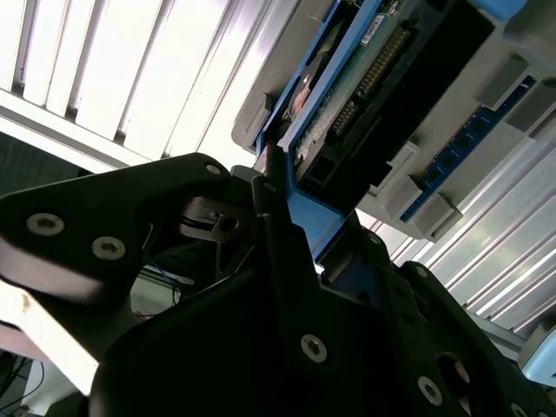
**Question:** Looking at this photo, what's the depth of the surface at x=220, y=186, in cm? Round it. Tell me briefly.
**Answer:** Maybe 11 cm.

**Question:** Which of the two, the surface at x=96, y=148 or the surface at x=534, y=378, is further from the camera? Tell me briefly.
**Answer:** The surface at x=534, y=378 is the farther one.

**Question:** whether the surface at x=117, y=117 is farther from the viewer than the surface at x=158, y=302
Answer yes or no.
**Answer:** no

